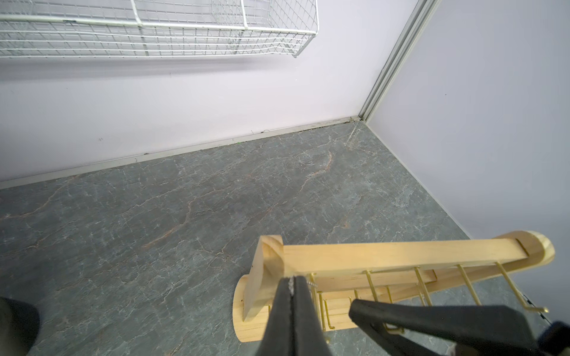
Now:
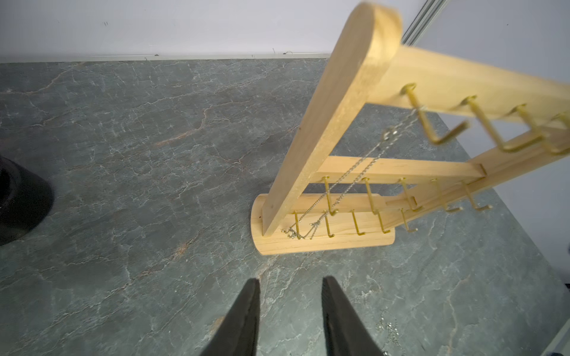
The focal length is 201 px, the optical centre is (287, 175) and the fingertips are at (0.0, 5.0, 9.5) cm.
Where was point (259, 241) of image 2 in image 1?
[239, 328]
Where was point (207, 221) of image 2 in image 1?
[191, 323]
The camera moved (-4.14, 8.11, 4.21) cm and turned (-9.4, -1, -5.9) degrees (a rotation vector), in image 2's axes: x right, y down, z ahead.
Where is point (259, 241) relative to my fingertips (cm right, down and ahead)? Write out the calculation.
In image 1: (239, 328)
Lens distortion: small, but non-square pixels can throw off triangulation
Estimated depth ≈ 29.0 cm
Right of the camera ≈ -4.1 cm
Down from the camera ≈ 9.0 cm
Offset = (right, down, depth) − fingertips = (-4.1, 9.0, 29.0) − (0.0, 5.0, 9.5) = (-4.1, 4.0, 19.5) cm
Between the fingers? no
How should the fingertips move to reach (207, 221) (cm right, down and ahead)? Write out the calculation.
In image 1: (191, 323)
Lens distortion: small, but non-square pixels can throw off triangulation
Estimated depth ≈ 29.7 cm
Right of the camera ≈ -11.9 cm
Down from the camera ≈ 6.4 cm
Offset = (right, down, depth) − fingertips = (-11.9, 6.4, 29.7) − (0.0, 5.0, 9.5) = (-11.9, 1.4, 20.2) cm
Between the fingers? no
